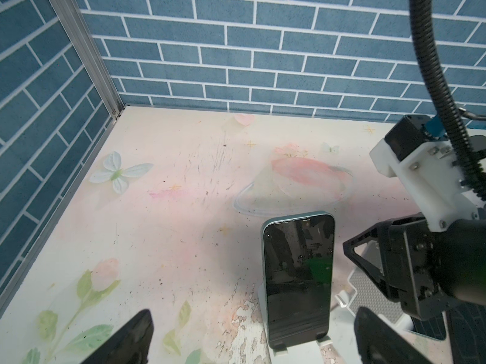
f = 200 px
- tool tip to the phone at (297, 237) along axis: 9 centimetres
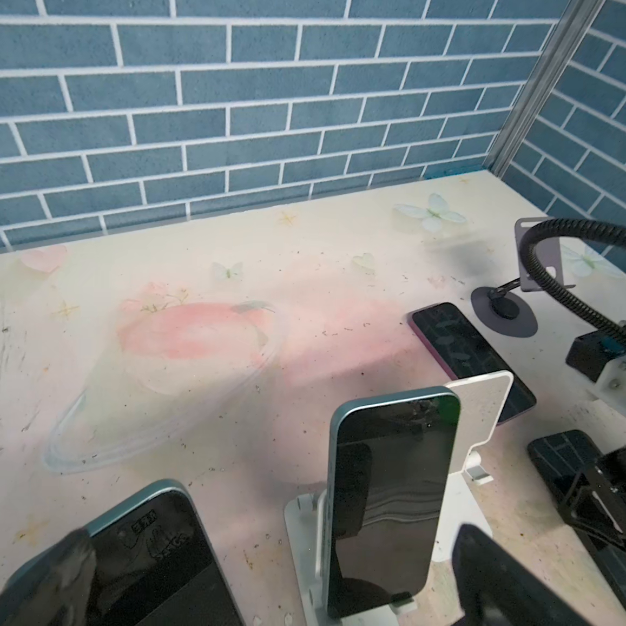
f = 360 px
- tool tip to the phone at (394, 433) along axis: 8 centimetres
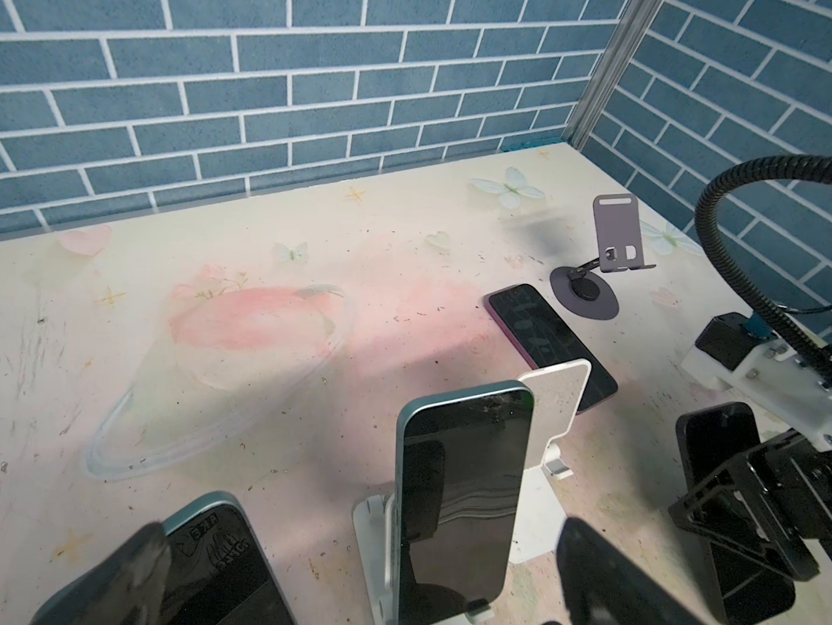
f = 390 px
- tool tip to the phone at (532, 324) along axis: 33 centimetres
